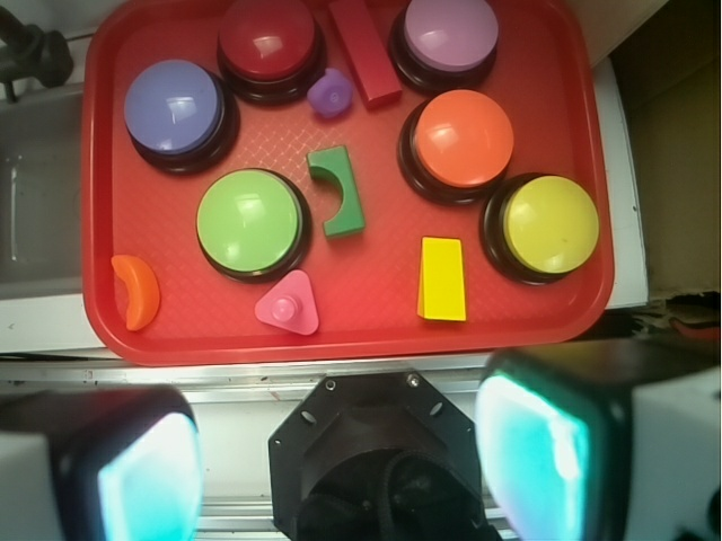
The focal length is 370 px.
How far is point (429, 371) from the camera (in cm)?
27.2
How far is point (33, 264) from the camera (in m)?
0.294
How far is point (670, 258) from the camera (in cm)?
26.6
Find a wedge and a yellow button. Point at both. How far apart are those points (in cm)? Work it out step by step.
Wedge: at (441, 278), depth ≈ 27.3 cm
Yellow button: at (548, 222), depth ≈ 25.5 cm
Difference in the image plane ≈ 8.2 cm
Depth difference = 27.3 - 25.5 = 1.8 cm
Total distance = √(difference in the image plane² + depth difference²) = √(8.2² + 1.8²) = 8.4 cm
